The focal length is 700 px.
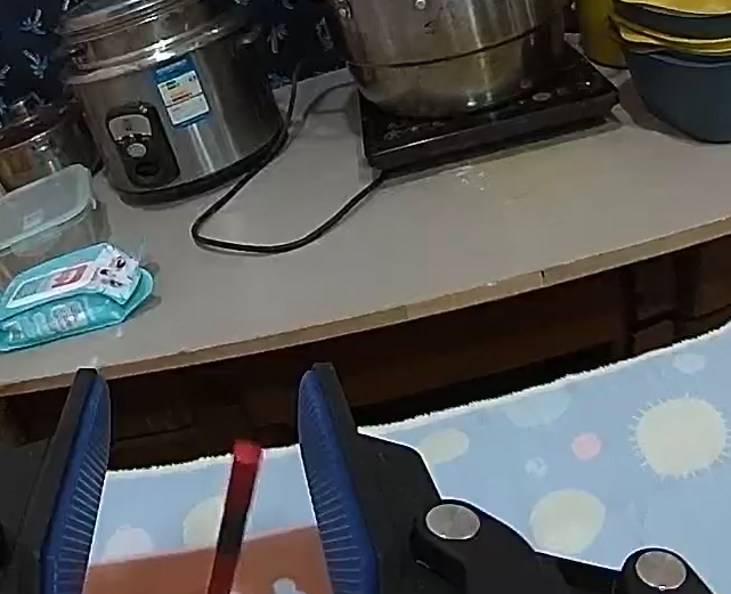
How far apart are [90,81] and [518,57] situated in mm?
491

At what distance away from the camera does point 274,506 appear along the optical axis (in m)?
0.45

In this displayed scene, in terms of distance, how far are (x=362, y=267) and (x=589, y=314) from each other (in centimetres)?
25.8

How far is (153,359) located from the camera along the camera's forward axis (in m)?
0.59

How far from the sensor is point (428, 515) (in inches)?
3.28

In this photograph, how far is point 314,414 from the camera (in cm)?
11.2

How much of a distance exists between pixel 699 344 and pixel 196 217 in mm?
557

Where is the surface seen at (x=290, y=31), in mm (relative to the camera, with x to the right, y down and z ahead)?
(-107, -411, 1040)

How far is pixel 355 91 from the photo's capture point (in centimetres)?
101.5

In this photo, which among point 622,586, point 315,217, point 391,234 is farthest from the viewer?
point 315,217

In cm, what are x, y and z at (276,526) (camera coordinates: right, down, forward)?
(-5.1, 14.7, 43.4)

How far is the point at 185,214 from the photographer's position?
0.81 m

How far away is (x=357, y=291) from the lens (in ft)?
1.96

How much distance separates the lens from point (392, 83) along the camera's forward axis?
728 millimetres

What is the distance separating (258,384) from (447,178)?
0.946ft

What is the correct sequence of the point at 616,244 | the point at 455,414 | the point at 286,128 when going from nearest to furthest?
1. the point at 455,414
2. the point at 616,244
3. the point at 286,128

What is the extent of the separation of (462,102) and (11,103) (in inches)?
31.73

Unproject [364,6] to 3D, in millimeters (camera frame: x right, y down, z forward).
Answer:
(7, -289, 670)

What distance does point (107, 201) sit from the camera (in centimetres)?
90.0

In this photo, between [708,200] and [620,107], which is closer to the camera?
[708,200]

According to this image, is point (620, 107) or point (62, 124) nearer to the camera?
point (620, 107)

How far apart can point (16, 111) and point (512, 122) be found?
77.4 cm

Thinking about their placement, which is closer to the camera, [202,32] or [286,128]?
[202,32]
